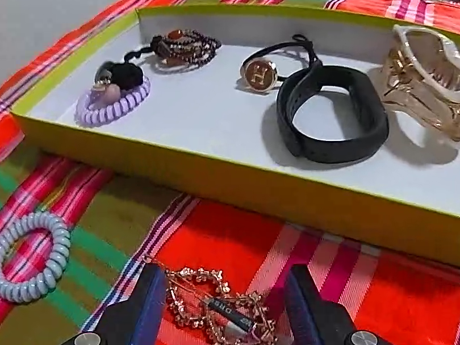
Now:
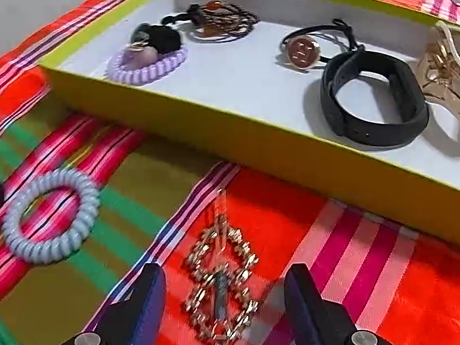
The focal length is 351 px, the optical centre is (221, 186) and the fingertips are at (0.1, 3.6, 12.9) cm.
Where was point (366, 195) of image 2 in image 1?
[323, 216]
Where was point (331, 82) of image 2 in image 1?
[287, 103]
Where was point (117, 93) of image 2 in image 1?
[80, 137]
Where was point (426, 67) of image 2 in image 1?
[388, 73]
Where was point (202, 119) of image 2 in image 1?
[155, 157]
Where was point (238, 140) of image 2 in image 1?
[191, 175]
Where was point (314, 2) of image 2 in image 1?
[274, 20]
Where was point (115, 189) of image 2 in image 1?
[84, 229]
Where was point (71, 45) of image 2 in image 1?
[43, 88]
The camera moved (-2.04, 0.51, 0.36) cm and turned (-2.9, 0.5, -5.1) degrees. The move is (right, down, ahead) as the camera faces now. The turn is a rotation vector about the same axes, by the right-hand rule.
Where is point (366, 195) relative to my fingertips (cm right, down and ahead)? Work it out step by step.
In image 1: (323, 216)
Lens distortion: too large to triangulate
Depth by eye ≈ 13.1 cm
Right of the camera ≈ 5.7 cm
Down from the camera ≈ 0.4 cm
From the fingertips = (right, down, depth) − fingertips = (5.7, 0.4, 13.1) − (0.1, 3.6, 12.9) = (5.6, -3.2, 0.2) cm
Between the fingers? no
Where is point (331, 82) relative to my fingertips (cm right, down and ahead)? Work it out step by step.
In image 1: (287, 103)
Lens distortion: too large to triangulate
Depth by eye ≈ 16.7 cm
Right of the camera ≈ 5.6 cm
Down from the camera ≈ -5.3 cm
From the fingertips = (right, down, depth) − fingertips = (5.6, -5.3, 16.7) − (0.1, 3.6, 12.9) = (5.5, -8.9, 3.8) cm
Between the fingers? no
